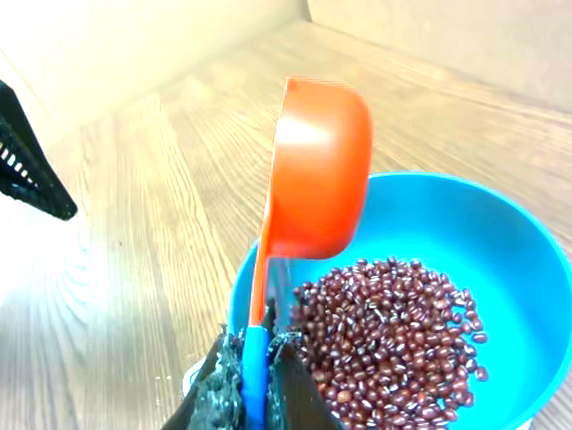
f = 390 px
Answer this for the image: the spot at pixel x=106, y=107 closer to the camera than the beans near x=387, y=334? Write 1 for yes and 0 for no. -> 0
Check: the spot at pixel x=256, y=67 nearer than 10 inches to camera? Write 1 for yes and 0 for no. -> 0
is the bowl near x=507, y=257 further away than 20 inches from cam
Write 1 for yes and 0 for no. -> 0
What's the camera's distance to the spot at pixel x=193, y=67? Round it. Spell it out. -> Thirty-five inches
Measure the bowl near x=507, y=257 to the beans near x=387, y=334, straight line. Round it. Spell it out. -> Three inches
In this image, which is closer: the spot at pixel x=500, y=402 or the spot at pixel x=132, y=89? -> The spot at pixel x=500, y=402
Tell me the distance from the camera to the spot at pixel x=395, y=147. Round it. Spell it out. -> Eighteen inches
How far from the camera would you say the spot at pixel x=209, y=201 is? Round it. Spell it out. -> Nineteen inches
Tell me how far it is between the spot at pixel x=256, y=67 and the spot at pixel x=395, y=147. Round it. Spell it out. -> Seventeen inches
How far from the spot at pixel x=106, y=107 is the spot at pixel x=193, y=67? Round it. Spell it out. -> Nine inches
